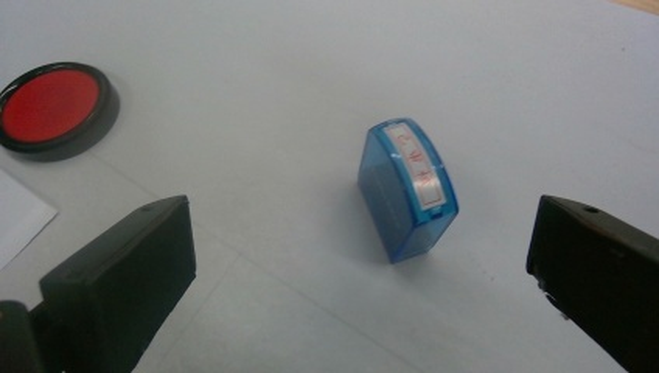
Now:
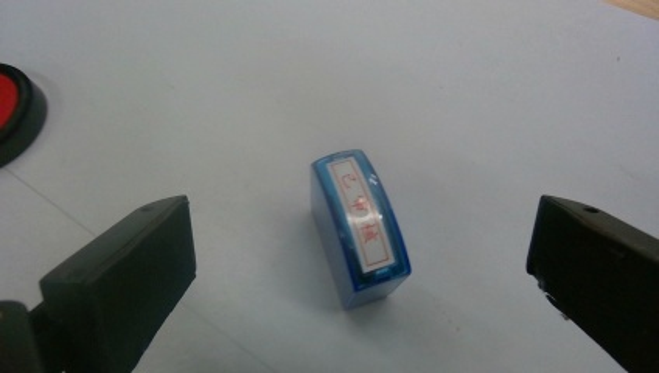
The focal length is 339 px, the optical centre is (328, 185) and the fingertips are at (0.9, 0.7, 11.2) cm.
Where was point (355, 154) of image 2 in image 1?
[406, 120]
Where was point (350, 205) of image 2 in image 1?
[407, 158]
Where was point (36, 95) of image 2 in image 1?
[112, 90]
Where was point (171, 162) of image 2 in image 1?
[228, 144]
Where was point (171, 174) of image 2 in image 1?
[229, 155]
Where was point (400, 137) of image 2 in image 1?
[430, 119]
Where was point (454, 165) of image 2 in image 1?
[481, 142]
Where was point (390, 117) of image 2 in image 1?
[421, 102]
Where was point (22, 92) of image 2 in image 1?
[102, 88]
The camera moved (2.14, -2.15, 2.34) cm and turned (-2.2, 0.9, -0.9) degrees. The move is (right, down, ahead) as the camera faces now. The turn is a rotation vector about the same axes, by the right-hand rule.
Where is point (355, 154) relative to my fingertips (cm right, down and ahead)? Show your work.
Match in image 1: (406, 120)
Lens distortion: small
Without the rotation = (406, 120) rotated by (2.2, -0.9, 0.9) degrees = (402, 108)
Parallax in x = 402 - 355 = 47 px
Pixels from centre = 402 - 328 = 74 px
Depth = (focal length * move right - pixels from centre * move ahead) / parallax = (339 * 2.14 - 74 * 2.34) / 47 = (725.46 - 173.16) / 47 = 552.3 / 47 = 11.8 cm
Right of the camera = (x - centre x) * depth / focal length = (355 - 328) * 11.8 / 339 = 0.9 cm
Down from the camera = (y - centre y) * depth / focal length = (154 - 185) * 11.8 / 339 = -1.1 cm
From the fingertips = (right, down, depth) - fingertips = (0.9, -1.1, 11.8) - (0.9, 0.7, 11.2) = (0.0, -1.8, 0.6) cm
Between the fingers? maybe
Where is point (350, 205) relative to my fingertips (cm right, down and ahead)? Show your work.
Match in image 1: (407, 158)
Lens distortion: small
Without the rotation = (407, 158) rotated by (2.2, -0.9, 0.9) degrees = (402, 146)
Parallax in y = 146 - 205 = -59 px
Pixels from centre = 146 - 185 = -39 px
Depth = (focal length * move down - pixels from centre * move ahead) / parallax = (339 * (-2.15) - (-39) * 2.34) / (-59) = (-728.85 - (-91.26)) / (-59) = -637.59 / (-59) = 10.8 cm
Right of the camera = (x - centre x) * depth / focal length = (350 - 328) * 10.8 / 339 = 0.7 cm
Down from the camera = (y - centre y) * depth / focal length = (205 - 185) * 10.8 / 339 = 0.6 cm
From the fingertips = (right, down, depth) - fingertips = (0.7, 0.6, 10.8) - (0.9, 0.7, 11.2) = (-0.2, -0.1, -0.4) cm
Between the fingers? yes
